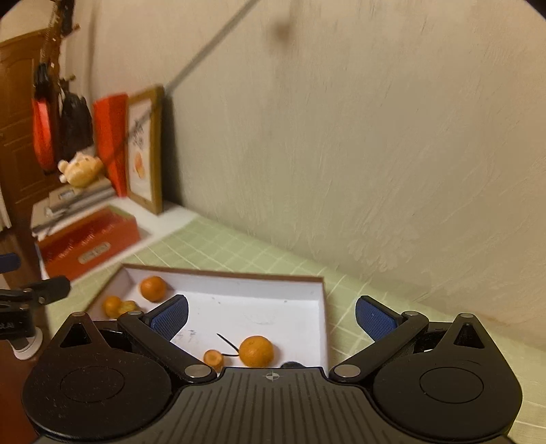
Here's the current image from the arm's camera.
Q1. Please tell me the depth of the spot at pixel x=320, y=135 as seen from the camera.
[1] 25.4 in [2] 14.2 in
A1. [2]

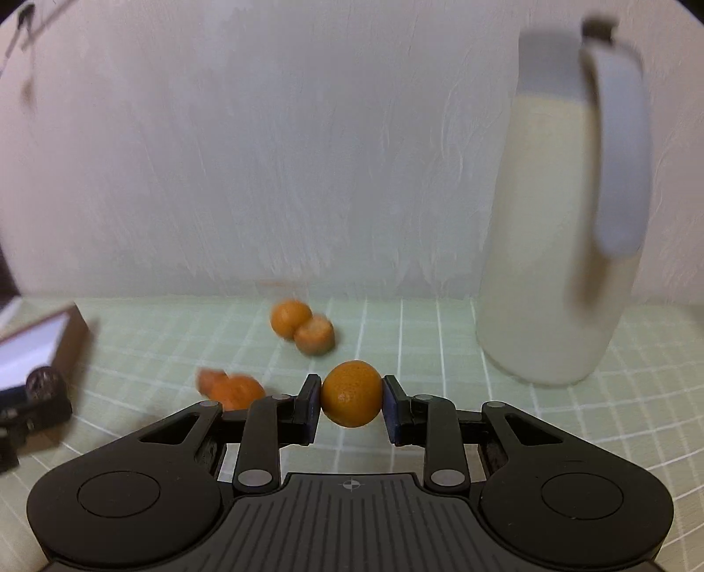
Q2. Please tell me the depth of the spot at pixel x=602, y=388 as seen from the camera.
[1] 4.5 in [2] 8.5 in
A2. [2]

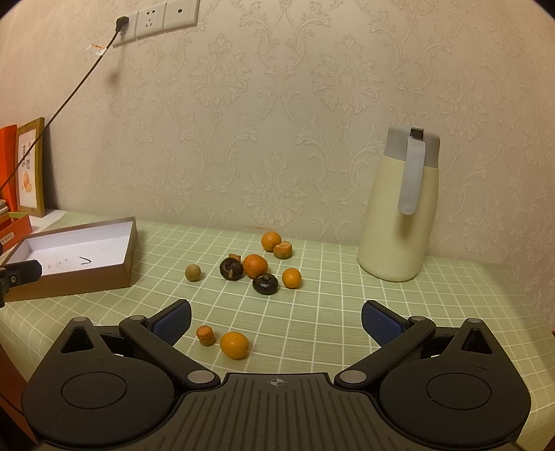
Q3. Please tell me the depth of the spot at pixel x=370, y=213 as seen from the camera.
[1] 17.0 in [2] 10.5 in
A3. [1]

